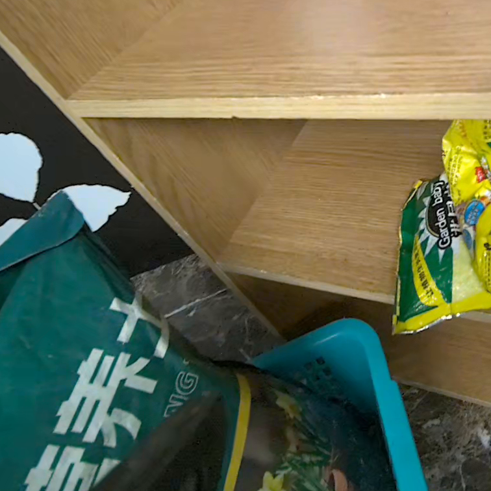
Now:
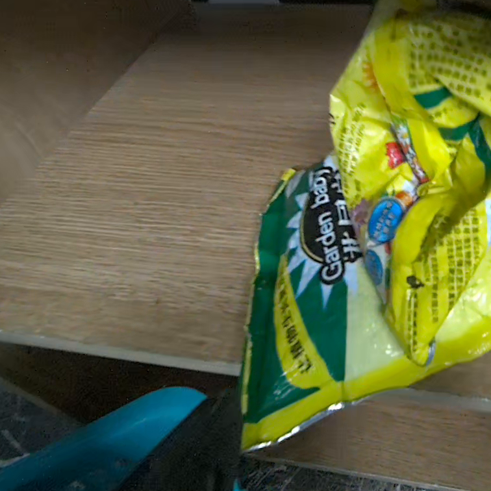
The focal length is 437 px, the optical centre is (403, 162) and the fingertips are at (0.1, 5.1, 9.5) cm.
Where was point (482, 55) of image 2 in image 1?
out of view
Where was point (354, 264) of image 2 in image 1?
[456, 238]
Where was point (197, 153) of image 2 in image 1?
[360, 170]
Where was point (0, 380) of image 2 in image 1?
[253, 309]
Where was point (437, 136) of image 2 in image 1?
out of view
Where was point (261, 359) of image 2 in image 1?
[405, 289]
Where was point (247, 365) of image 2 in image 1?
[398, 293]
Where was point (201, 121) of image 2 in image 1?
[360, 148]
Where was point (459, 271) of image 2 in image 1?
out of view
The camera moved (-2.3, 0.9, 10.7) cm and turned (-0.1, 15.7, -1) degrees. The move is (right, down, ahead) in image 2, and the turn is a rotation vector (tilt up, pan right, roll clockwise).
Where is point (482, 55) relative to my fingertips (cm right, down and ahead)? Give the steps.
In image 1: out of view, so can't triangulate
Depth ≈ 11.8 cm
Right of the camera ≈ 2.1 cm
Down from the camera ≈ -2.7 cm
Offset = (right, down, depth) - fingertips = (2.1, -2.7, 11.8) - (0.1, 5.1, 9.5) = (2.0, -7.8, 2.3) cm
Would the fingertips close on that exact spot? no
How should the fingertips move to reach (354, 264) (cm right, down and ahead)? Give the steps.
In image 1: (456, 238)
Lens distortion: small
With the camera's turn undone = (456, 238) rotated by (0.1, -15.7, 1) degrees = (334, 237)
Parallax in y = 237 - 264 = -27 px
Pixels from centre = 237 - 162 = 75 px
Depth = (focal length * move down - pixels from centre * move ahead) / parallax = (437 * 0.9 - 75 * 10.7) / (-27) = (393.3 - 802.5) / (-27) = -409.2 / (-27) = 15.2 cm
Right of the camera ≈ -1.7 cm
Down from the camera ≈ 3.3 cm
Offset = (right, down, depth) - fingertips = (-1.7, 3.3, 15.2) - (0.1, 5.1, 9.5) = (-1.8, -1.8, 5.7) cm
Would the fingertips close on that exact spot? no
